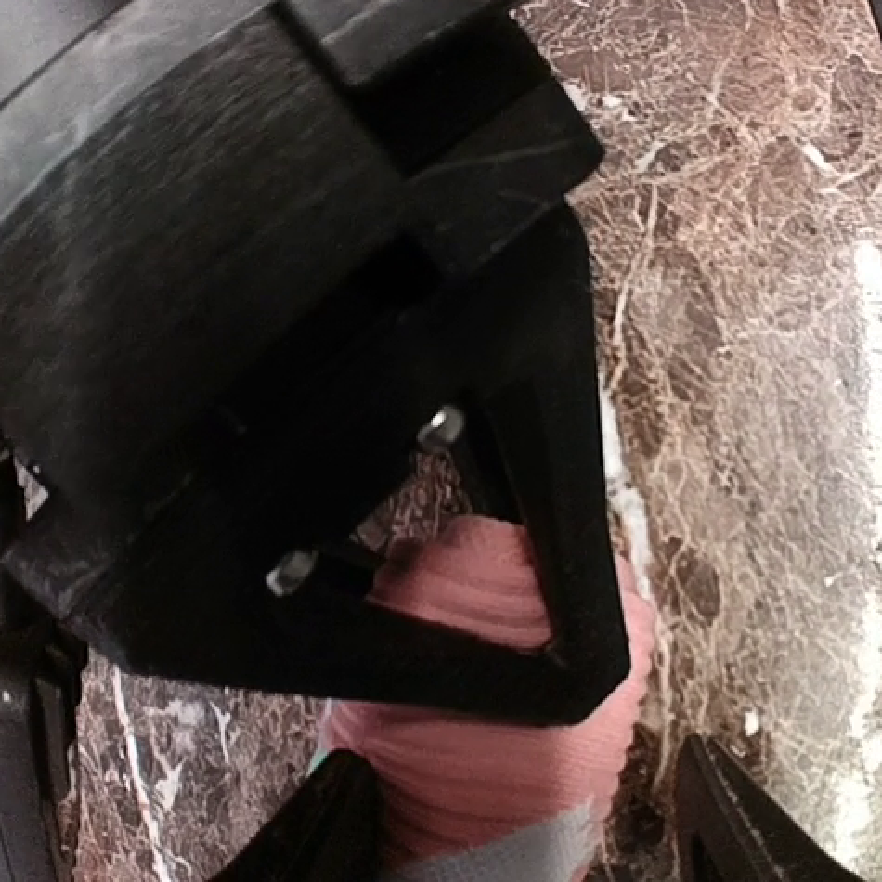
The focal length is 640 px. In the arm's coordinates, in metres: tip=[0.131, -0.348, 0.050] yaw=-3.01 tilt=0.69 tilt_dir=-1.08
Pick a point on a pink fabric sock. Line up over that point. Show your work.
Pink fabric sock: pixel (466, 784)
Spot straight below the gripper: (536, 760)
Offset right in the picture: about -0.011 m
Offset up in the picture: about -0.004 m
Picture right, in the arm's axes = (cos(yaw), sin(yaw)) = (cos(-3.01), sin(-3.01)) = (-0.991, -0.131)
Picture up, in the arm's axes = (-sin(yaw), cos(yaw)) = (0.131, -0.991)
Move = offset right * picture right + offset up * picture up = -0.011 * (-0.991, -0.131) + (-0.004) * (0.131, -0.991) = (0.010, 0.005) m
Goal = tip + move = (0.131, -0.348) + (0.010, 0.005) = (0.141, -0.343) m
Length of the move = sqrt(0.010^2 + 0.005^2) = 0.011 m
Lined up before the move (within 0.02 m)? 0.011 < 0.02, so yes
